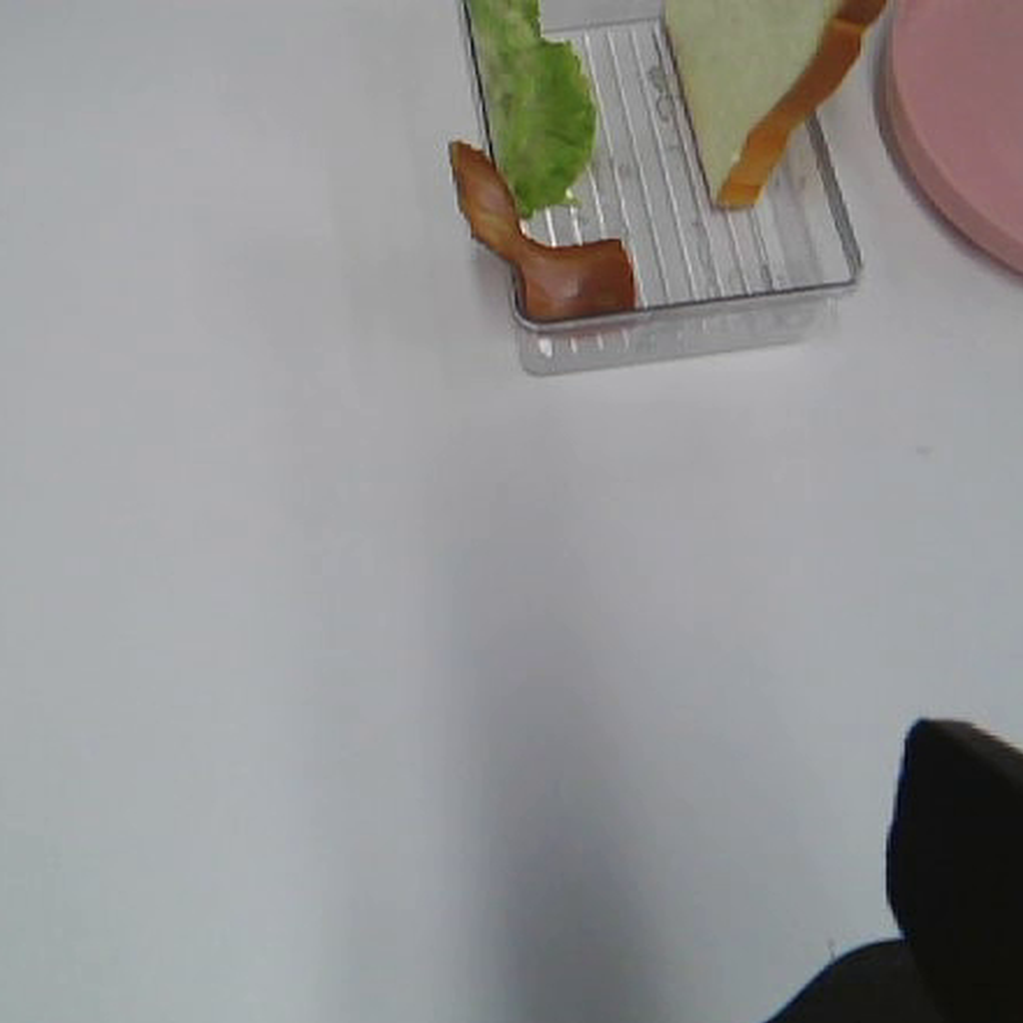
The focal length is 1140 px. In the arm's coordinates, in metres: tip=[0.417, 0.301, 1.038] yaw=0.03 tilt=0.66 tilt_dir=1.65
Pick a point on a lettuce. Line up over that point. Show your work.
Lettuce: pixel (532, 105)
Spot straight below the gripper: (437, 844)
Gap right in the image ≈ 0.037 m
Gap up in the image ≈ 0.303 m
Image right, in the arm's axes = (cos(yaw), sin(yaw)) = (cos(0.03), sin(0.03)) = (1.000, 0.030)
Image up, in the arm's axes = (-sin(yaw), cos(yaw)) = (-0.030, 1.000)
Move = gap right × image right + gap up × image up = 0.037 × (1.000, 0.030) + 0.303 × (-0.030, 1.000) = (0.028, 0.304) m
Target = tip + move = (0.417, 0.301) + (0.028, 0.304) = (0.445, 0.605) m
Length of the move = √(0.028² + 0.304²) = 0.305 m
Lined up before moving (within 0.02 m)? 0.305 ≥ 0.02, so no
